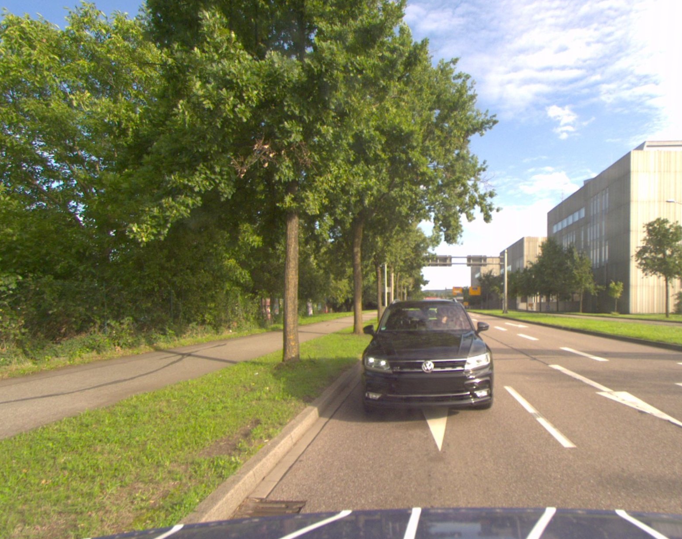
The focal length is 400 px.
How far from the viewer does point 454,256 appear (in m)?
42.2

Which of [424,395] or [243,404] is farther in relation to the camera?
[243,404]

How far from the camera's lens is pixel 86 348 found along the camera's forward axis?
10.7 metres

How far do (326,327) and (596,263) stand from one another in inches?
2263

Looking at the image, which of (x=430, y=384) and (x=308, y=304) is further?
(x=308, y=304)

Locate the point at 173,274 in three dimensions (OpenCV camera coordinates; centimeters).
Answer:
(-533, 27, 1457)

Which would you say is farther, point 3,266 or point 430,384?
point 3,266

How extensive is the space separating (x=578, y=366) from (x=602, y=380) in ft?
6.32

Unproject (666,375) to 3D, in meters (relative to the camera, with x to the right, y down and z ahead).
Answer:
(7.14, 2.27, 7.34)

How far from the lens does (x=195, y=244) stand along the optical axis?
14050 mm

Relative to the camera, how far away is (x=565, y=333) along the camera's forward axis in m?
17.6

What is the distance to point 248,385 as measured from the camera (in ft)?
26.4

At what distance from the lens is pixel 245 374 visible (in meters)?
9.23

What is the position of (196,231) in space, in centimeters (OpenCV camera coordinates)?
(-344, -89, 1097)

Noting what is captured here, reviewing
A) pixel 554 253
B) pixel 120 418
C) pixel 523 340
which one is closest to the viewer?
pixel 120 418

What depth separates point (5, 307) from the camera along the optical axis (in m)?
11.2

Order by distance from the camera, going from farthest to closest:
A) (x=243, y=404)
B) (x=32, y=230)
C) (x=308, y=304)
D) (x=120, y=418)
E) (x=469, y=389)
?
(x=308, y=304) → (x=32, y=230) → (x=243, y=404) → (x=120, y=418) → (x=469, y=389)

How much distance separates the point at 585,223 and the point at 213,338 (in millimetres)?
71899

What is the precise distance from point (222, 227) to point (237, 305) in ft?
24.3

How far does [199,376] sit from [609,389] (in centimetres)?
847

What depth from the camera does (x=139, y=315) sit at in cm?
1313

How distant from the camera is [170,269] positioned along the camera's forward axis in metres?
13.7

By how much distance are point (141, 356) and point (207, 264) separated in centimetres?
471
